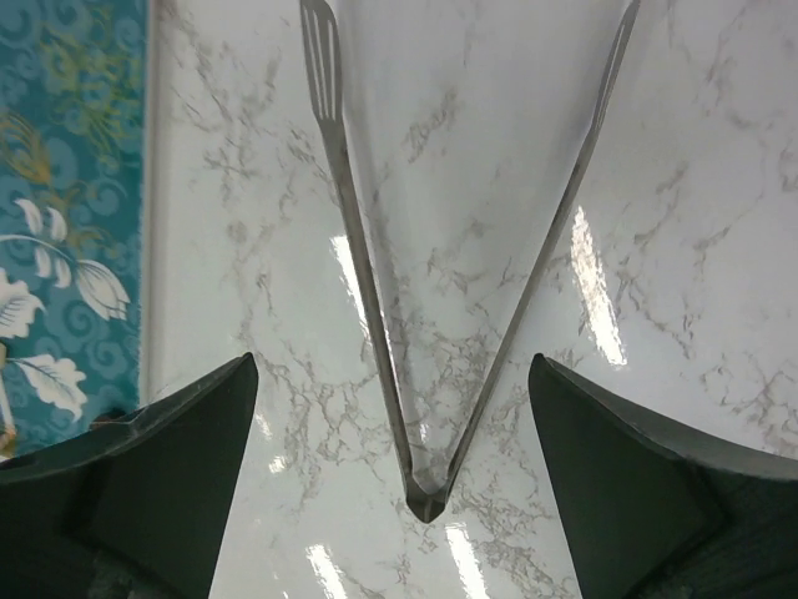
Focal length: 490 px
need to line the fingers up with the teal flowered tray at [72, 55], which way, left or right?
Left
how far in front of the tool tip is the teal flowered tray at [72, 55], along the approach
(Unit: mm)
~194 millimetres
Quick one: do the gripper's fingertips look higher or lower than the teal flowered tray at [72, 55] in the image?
Lower
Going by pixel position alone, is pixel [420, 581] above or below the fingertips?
Below
